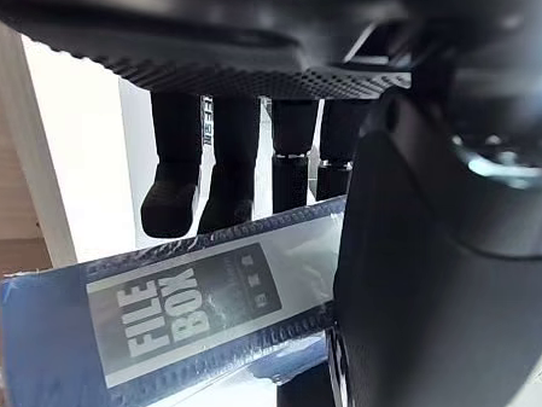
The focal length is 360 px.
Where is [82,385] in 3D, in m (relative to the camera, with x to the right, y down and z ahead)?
(-0.036, 0.035, 0.070)

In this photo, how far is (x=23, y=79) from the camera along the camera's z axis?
0.495ft

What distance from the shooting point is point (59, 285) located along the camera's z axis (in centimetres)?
8.0

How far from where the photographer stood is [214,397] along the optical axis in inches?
3.44

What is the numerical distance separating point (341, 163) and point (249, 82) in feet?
0.25

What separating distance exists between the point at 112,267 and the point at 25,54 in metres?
0.12

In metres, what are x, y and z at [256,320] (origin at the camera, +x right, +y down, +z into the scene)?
(-0.003, 0.026, 0.080)

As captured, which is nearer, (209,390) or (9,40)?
(209,390)

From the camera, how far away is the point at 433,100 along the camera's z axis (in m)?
0.05

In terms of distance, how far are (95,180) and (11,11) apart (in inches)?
7.98

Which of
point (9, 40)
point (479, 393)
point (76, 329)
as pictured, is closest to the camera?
point (479, 393)

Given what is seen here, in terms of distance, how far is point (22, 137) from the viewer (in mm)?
167

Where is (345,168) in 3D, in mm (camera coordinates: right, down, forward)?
(28, -13, 135)

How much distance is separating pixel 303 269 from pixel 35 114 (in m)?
0.15

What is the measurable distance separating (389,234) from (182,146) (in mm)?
96

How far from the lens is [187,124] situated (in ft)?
0.41

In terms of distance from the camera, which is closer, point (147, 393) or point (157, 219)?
point (147, 393)

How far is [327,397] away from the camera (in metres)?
0.08

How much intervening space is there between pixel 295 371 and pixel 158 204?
66 millimetres

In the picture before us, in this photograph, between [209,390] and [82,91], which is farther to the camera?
[82,91]

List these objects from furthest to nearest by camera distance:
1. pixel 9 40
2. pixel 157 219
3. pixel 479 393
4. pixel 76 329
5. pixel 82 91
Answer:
pixel 82 91
pixel 9 40
pixel 157 219
pixel 76 329
pixel 479 393

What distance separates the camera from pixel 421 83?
0.05 meters

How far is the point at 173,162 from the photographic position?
0.13 metres
